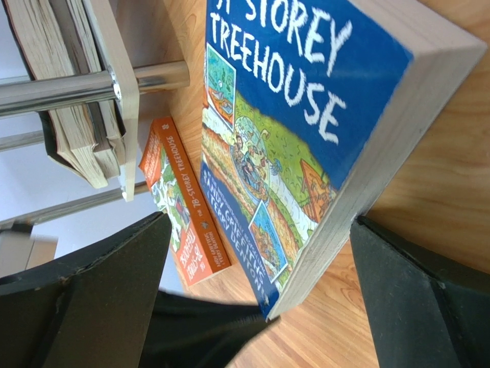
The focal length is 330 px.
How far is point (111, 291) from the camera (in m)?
0.095
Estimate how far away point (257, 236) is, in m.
0.188
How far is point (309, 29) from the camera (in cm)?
9.9
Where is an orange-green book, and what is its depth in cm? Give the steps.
Pixel: (196, 243)
Opposite edges: (150, 129), (208, 277)
Span in pixels = √((208 - 150)² + (277 - 129)²) = 159 px
Physical span ≈ 19.5 cm
Distance from the camera = focal length · physical span / span in pixels = 330 · 19.5 / 159 = 40.5 cm
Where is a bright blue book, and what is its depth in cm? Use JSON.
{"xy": [337, 73], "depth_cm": 9.4}
